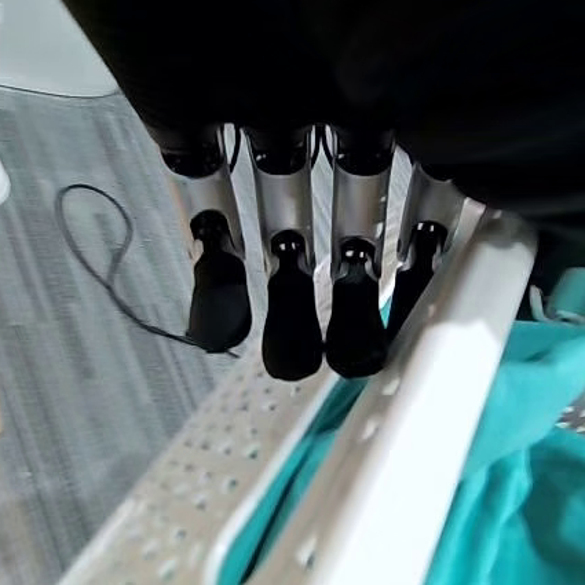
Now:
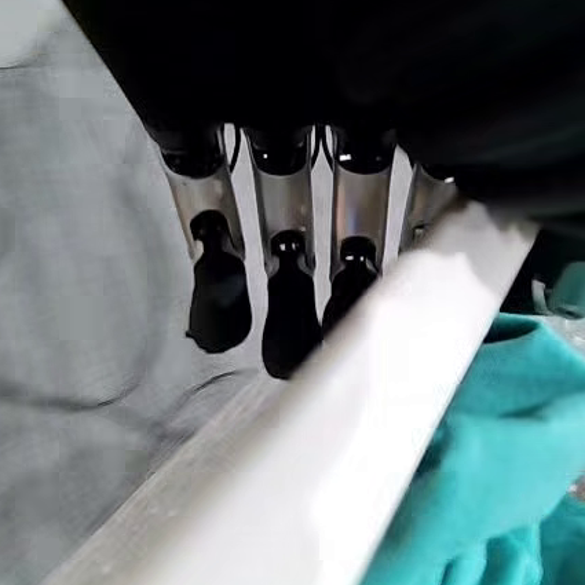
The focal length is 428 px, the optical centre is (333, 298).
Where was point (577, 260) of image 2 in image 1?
on the gripper
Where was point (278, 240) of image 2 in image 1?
on the gripper
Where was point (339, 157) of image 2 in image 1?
on the gripper
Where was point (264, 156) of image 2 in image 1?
on the gripper
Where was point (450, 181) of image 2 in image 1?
on the gripper
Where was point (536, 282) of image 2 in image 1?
on the gripper
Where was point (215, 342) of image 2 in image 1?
on the gripper
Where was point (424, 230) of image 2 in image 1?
on the gripper
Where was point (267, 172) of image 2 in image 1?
on the gripper
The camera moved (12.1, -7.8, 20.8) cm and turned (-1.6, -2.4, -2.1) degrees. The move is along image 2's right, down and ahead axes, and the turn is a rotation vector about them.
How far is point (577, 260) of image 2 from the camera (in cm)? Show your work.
Match in image 1: it moves with the camera, so can't triangulate
Estimated depth ≈ 8.0 cm
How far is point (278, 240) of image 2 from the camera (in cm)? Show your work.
Match in image 1: it moves with the camera, so can't triangulate
Estimated depth ≈ 13.3 cm
